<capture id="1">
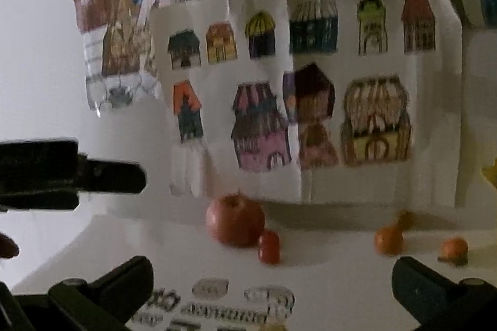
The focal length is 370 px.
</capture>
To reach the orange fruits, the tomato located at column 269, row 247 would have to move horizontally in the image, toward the right.
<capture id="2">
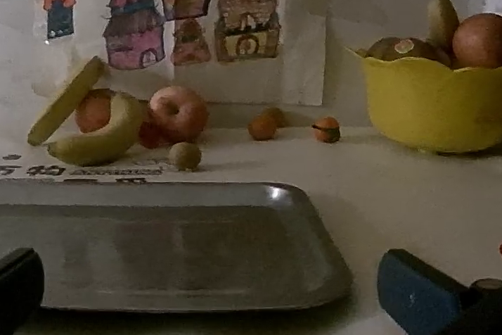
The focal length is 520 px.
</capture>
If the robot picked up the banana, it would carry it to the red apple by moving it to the right in the frame.
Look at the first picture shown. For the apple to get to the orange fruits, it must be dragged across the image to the right.
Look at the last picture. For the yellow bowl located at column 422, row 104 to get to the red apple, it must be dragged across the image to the left.
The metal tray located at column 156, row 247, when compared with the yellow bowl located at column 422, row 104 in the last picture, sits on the left.
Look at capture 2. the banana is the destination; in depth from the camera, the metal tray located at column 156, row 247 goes farther
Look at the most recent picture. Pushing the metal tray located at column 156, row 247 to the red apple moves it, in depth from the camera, farther
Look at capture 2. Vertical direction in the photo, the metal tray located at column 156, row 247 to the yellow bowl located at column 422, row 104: up.
